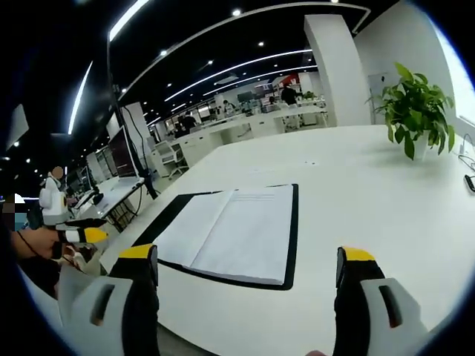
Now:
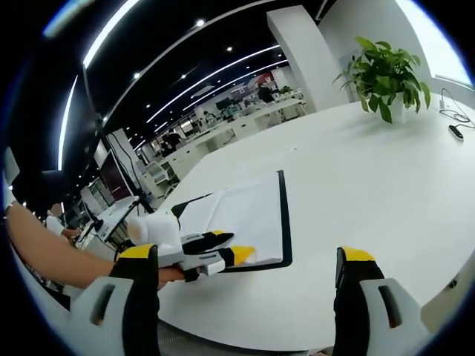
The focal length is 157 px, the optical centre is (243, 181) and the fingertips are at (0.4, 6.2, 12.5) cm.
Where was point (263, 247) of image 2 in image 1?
[266, 264]
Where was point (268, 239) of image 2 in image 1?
[272, 257]
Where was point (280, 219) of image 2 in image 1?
[288, 238]
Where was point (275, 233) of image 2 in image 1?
[281, 252]
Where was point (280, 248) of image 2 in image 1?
[283, 270]
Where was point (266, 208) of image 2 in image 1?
[275, 222]
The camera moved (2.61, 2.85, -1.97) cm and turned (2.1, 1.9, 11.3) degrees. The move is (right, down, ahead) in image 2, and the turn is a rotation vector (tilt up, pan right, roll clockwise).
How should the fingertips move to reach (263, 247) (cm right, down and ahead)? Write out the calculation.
Same point in image 1: (266, 264)
Lens distortion: too large to triangulate
Depth ≈ 25.7 cm
Right of the camera ≈ 3.5 cm
Down from the camera ≈ 11.6 cm
Offset = (right, down, depth) − fingertips = (3.5, 11.6, 25.7) − (0.4, 6.2, 12.5) = (3.1, 5.4, 13.2) cm
Between the fingers? no
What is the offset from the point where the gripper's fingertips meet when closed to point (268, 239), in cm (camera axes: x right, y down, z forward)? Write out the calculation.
Same point in image 1: (272, 257)
Lens distortion: too large to triangulate
Depth ≈ 26.9 cm
Right of the camera ≈ 4.4 cm
Down from the camera ≈ 10.5 cm
Offset = (right, down, depth) − fingertips = (4.4, 10.5, 26.9) − (0.4, 6.2, 12.5) = (4.0, 4.3, 14.4) cm
Between the fingers? no
